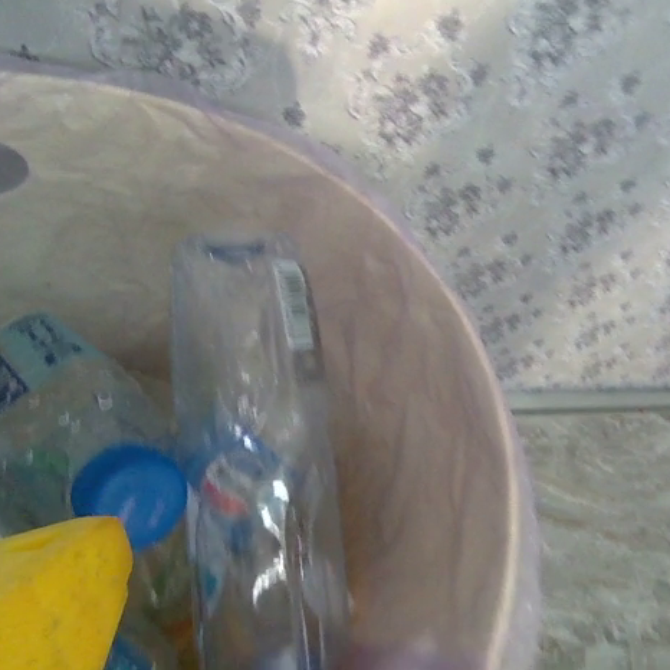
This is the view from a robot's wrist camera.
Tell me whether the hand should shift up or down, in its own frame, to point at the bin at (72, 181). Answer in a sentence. It's up.
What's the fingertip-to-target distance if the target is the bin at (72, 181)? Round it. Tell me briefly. Estimated at 22cm.
